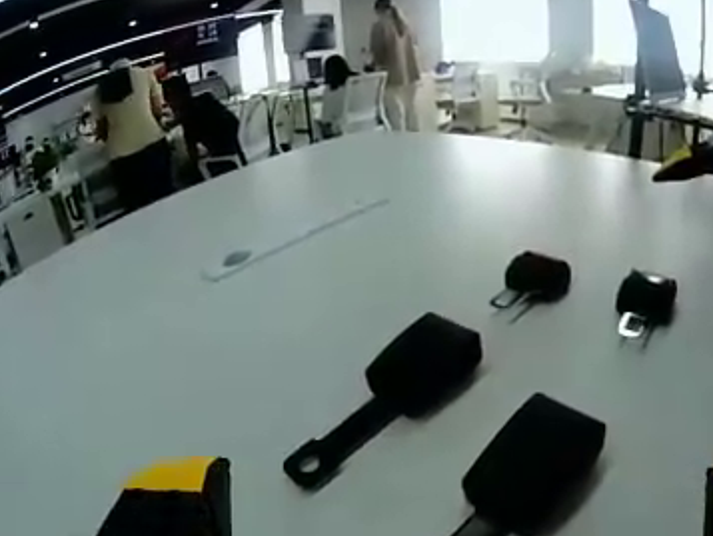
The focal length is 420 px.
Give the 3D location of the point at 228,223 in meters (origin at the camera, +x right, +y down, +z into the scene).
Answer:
(-0.206, -0.069, 0.653)

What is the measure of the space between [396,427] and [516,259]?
0.626ft

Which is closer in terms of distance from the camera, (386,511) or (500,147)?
(386,511)

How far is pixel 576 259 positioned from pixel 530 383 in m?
0.191

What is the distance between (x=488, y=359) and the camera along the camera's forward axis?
0.293 m

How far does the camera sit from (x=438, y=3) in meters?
4.601

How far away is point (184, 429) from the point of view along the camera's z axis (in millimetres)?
278

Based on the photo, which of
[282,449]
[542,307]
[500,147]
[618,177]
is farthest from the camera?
[500,147]

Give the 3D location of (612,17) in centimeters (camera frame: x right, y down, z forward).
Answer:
(238.4, -256.5, 312.5)

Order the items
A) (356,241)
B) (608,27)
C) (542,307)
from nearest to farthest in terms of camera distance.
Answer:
(542,307), (356,241), (608,27)

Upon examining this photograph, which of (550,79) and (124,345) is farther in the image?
(550,79)

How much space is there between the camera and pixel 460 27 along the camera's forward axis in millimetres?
4533

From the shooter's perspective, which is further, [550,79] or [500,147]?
[550,79]

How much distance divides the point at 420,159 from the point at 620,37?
3.915 meters

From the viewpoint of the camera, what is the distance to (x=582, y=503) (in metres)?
0.177

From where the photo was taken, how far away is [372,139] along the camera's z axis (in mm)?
1093

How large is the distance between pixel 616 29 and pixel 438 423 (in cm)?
452.1

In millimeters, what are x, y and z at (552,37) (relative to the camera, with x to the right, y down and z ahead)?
(1956, -2510, 3703)

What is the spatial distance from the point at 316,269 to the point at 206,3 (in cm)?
690.3

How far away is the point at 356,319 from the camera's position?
367 mm

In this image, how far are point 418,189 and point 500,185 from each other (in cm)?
13.0

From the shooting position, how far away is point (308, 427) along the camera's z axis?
26.8cm

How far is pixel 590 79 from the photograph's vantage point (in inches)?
136.34
